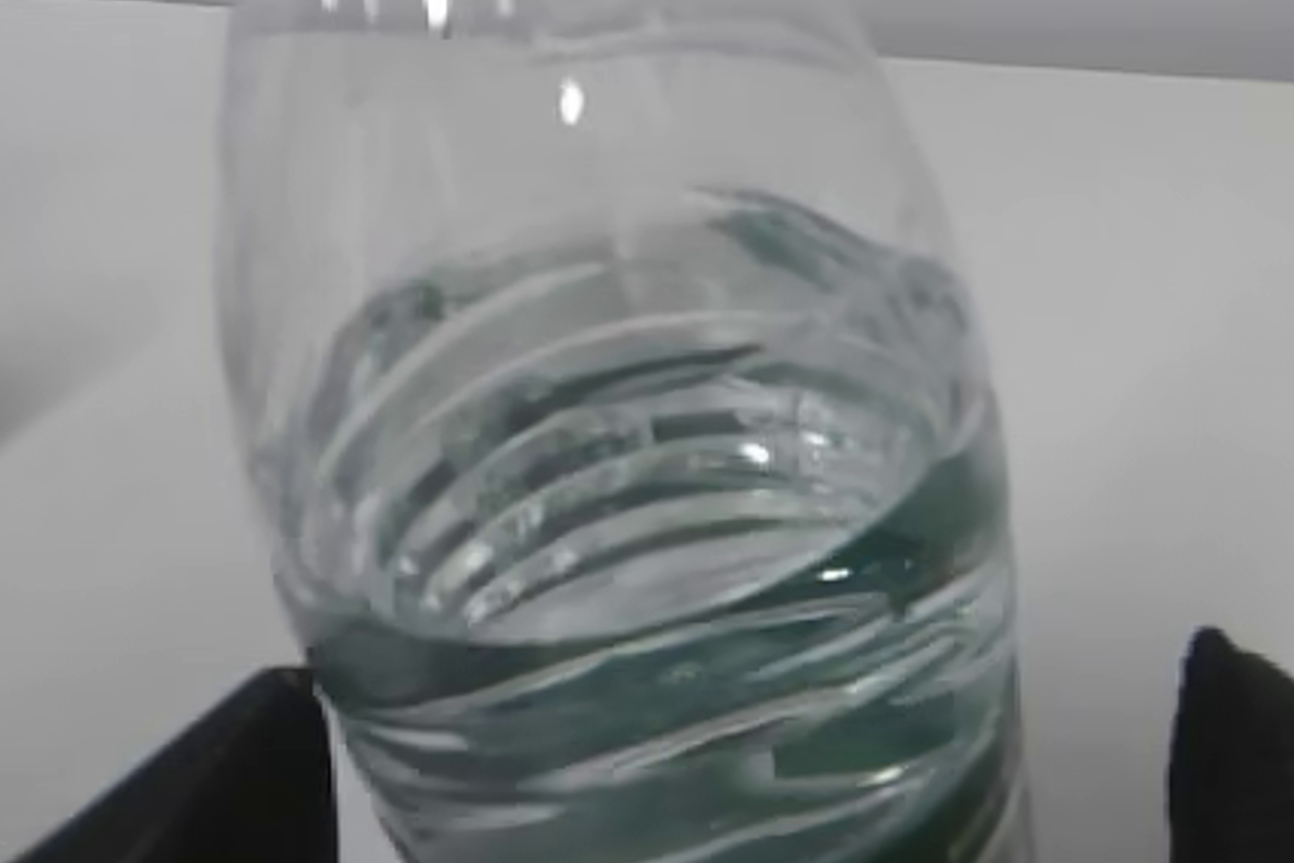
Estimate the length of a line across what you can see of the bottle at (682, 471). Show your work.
Actual span ≈ 14.7 cm
Endpoints: (262, 512), (1000, 440)
Span in pixels = √((1000 − 262)² + (512 − 440)²) = 742 px
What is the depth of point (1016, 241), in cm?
33.9
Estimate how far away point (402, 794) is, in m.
0.12
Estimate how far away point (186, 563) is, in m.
0.29
